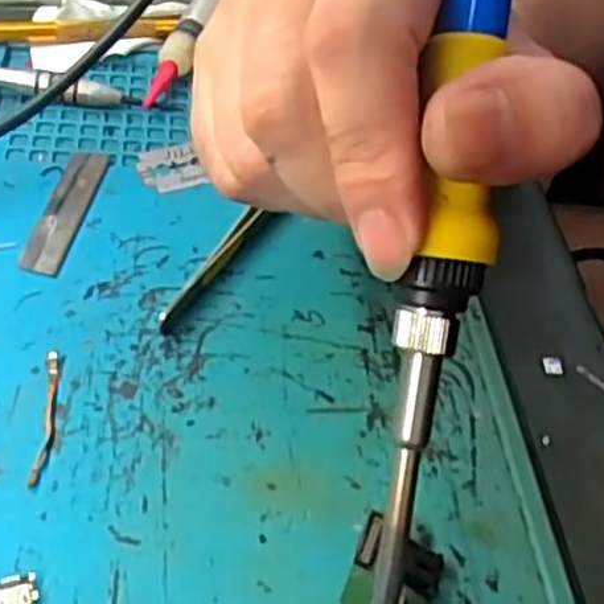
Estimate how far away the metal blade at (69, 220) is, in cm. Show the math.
Edge pixels: (94, 152), (34, 274)
Physical size ≈ 4.4 cm
Size in pixels = √((94 − 34)² + (274 − 152)²) = 136 px
Focal length ≈ 820 px
Distance = focal length × physical size / size in pixels = 820 × 4.4 / 136 = 26.5 cm
